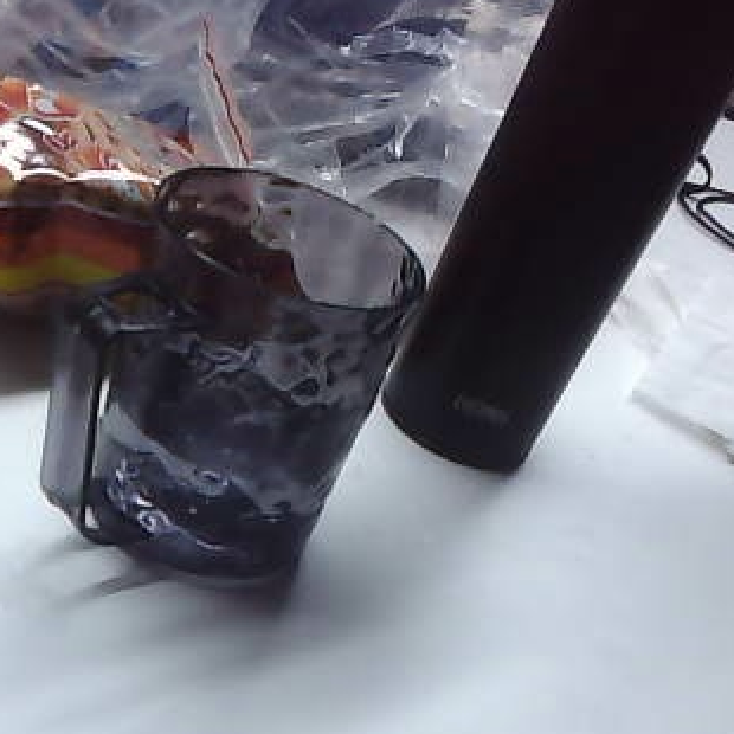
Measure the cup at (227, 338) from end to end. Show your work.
Actual span ≈ 11.9 cm
Edges: (127, 550), (301, 184)
Span in pixels = √((301 - 127)² + (550 - 184)²) = 405 px
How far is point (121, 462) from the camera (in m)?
0.301
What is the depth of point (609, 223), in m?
0.356
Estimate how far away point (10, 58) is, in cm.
48.7
